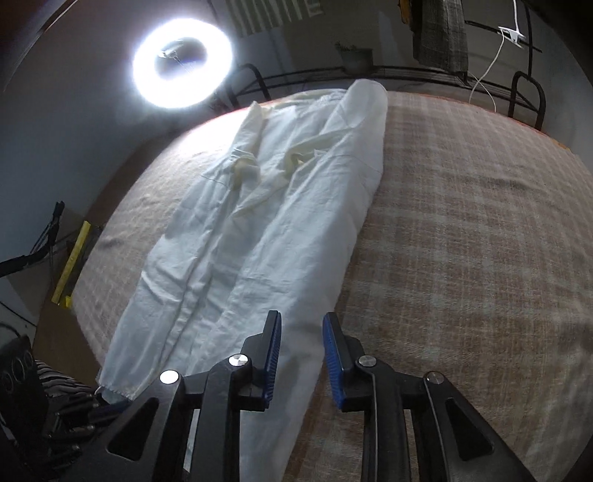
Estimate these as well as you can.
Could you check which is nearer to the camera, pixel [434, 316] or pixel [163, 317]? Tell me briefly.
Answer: Should be pixel [434, 316].
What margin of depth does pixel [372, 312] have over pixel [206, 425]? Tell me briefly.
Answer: Roughly 11.1 cm.
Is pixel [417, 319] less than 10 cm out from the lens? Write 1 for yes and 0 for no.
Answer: 0
